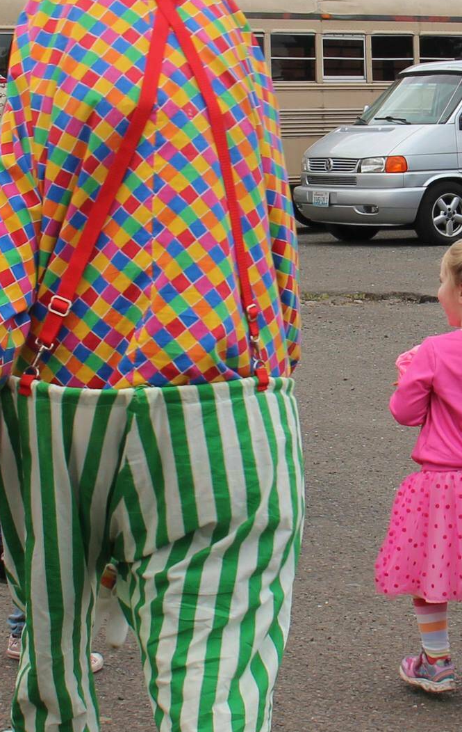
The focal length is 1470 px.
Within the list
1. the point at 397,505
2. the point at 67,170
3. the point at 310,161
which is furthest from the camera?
the point at 310,161

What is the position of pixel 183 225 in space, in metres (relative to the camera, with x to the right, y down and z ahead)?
(-0.08, -0.23, 2.43)

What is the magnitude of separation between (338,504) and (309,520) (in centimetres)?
26

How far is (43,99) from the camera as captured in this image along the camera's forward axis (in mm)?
2452

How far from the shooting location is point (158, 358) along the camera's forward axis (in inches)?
95.4

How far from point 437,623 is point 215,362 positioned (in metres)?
1.75

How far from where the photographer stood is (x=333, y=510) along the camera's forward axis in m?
5.81

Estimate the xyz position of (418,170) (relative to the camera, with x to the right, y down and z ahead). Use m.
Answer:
(2.08, -2.17, 16.22)

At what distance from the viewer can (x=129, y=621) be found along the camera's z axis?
8.92 feet

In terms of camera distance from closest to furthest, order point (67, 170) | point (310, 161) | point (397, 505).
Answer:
point (67, 170)
point (397, 505)
point (310, 161)

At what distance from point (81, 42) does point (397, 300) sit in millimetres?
9220

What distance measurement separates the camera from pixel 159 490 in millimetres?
2463

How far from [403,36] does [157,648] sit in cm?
1857

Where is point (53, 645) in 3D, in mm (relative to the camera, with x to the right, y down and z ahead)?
(-324, 508, 2719)

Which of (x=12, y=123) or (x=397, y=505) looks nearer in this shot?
(x=12, y=123)

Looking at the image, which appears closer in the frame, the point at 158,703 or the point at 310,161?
the point at 158,703

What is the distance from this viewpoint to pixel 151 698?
255 cm

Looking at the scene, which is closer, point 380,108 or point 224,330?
point 224,330

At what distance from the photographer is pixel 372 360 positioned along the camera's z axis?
9020 mm

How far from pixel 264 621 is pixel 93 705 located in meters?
0.50

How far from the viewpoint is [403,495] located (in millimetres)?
3945

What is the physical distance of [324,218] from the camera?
16520 millimetres

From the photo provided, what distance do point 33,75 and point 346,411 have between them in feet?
17.3
